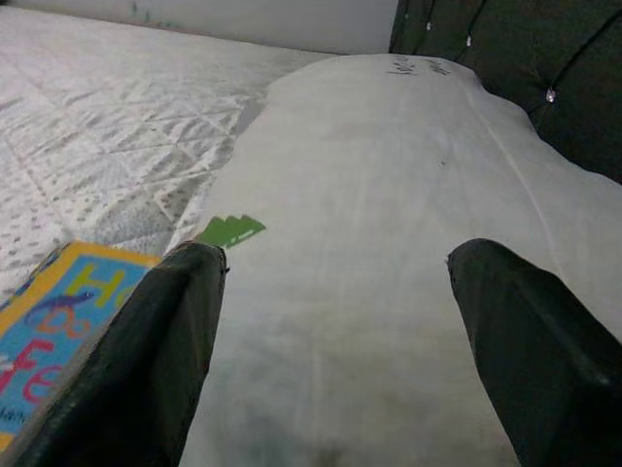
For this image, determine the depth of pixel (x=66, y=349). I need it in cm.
28.2 cm

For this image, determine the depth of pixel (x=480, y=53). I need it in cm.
56.7 cm

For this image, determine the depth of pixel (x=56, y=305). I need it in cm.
31.2 cm

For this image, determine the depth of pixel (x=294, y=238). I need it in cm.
20.5 cm

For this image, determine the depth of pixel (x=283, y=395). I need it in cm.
17.7 cm

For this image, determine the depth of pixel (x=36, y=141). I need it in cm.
52.9 cm

